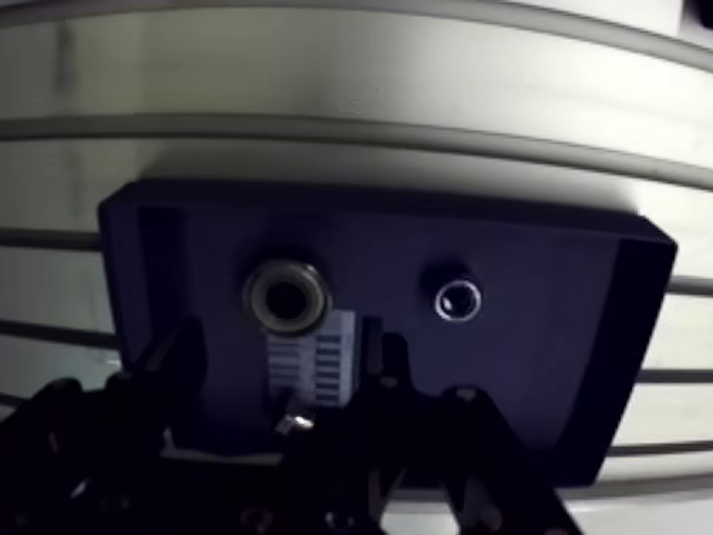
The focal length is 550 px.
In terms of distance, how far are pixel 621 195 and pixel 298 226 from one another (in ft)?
0.422

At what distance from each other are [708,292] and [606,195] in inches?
3.13

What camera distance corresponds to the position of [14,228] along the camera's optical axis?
220 millimetres

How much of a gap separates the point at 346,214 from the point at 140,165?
90mm

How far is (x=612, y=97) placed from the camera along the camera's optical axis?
0.601 feet

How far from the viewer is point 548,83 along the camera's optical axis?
0.601 ft

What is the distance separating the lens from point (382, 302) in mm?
215

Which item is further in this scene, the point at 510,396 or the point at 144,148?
the point at 510,396

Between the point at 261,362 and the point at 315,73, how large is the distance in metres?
0.121

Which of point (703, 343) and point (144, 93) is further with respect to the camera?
point (703, 343)

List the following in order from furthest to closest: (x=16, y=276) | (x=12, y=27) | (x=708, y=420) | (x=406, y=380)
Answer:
(x=708, y=420) > (x=16, y=276) > (x=12, y=27) > (x=406, y=380)

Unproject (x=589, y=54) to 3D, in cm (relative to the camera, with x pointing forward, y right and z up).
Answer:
(17.8, 8.6, 8.0)

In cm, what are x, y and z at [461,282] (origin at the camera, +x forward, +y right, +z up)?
(19.8, 3.9, -0.5)

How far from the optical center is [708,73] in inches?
6.92

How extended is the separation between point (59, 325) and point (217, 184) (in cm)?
11.5

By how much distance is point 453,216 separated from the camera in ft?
0.577

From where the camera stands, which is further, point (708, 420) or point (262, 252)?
point (708, 420)

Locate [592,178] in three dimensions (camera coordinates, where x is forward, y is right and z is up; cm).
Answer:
(19.7, 9.2, 3.5)

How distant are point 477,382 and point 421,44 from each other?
14.1cm

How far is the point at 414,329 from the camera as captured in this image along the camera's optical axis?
0.220 m

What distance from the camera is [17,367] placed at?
24.7cm

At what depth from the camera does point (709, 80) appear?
0.580ft

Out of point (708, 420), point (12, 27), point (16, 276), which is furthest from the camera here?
point (708, 420)
